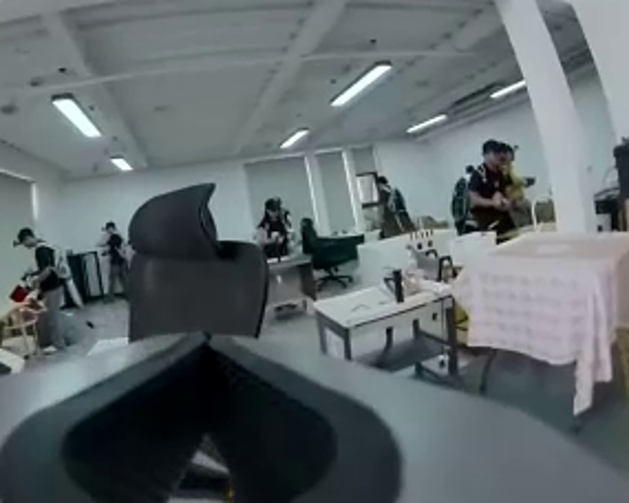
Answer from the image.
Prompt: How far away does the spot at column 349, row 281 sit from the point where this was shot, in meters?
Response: About 4.789m.

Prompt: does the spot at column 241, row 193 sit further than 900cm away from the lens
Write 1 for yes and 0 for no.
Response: 0

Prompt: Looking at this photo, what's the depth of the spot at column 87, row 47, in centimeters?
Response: About 182.4cm.

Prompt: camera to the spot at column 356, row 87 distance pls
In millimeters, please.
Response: About 3418mm.

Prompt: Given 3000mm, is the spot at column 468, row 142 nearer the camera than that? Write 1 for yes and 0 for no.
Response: 0

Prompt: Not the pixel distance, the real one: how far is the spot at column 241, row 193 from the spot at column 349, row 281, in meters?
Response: About 1.928m.

